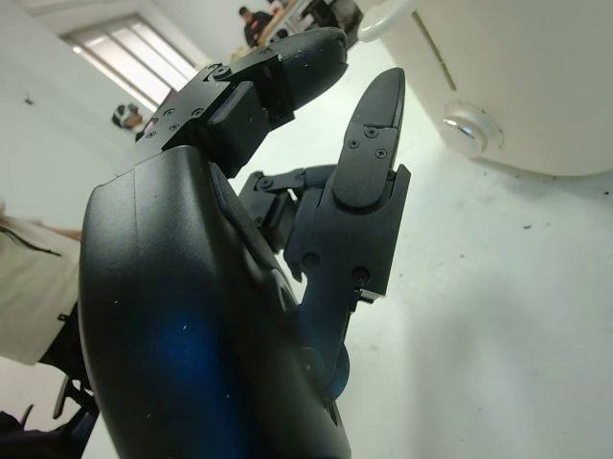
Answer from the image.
Q: In terms of distance from the camera, by what margin does the small round knob at (x=465, y=127) exceed the spot at (x=508, y=396)? Answer in inches. Roughly is fine.
A: roughly 1 in
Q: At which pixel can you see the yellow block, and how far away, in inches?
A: I can't answer that: there isn't a yellow block in the photo.
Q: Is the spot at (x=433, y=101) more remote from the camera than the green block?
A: I don't see any green block in this image.
Q: Locate a lever with one point.
A: (x=384, y=15)
